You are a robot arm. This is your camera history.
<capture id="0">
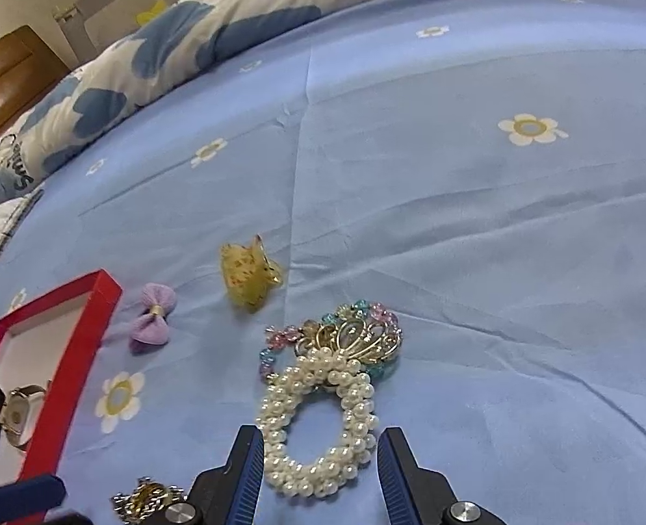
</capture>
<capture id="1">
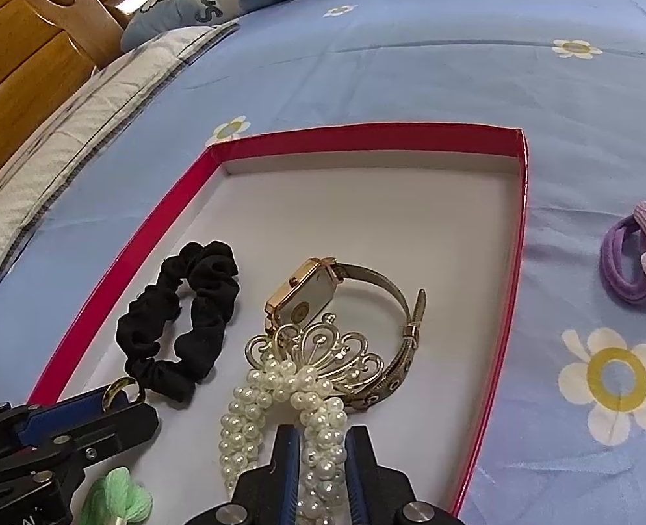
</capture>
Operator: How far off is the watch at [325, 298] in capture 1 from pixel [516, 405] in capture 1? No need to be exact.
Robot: 9 centimetres
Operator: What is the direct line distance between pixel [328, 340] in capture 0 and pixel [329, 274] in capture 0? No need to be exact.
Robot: 5 centimetres
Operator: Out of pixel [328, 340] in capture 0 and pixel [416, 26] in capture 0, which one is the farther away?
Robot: Pixel [416, 26] in capture 0
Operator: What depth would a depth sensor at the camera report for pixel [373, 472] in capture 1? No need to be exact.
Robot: 9 centimetres
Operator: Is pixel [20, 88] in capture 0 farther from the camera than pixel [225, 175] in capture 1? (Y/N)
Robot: Y
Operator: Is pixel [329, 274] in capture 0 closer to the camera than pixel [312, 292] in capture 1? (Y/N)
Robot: N
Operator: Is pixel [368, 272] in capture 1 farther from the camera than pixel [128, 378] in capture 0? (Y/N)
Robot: N
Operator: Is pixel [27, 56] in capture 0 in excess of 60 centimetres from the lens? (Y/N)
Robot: Y
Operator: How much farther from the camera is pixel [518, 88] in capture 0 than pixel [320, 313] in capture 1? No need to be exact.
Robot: 13 centimetres
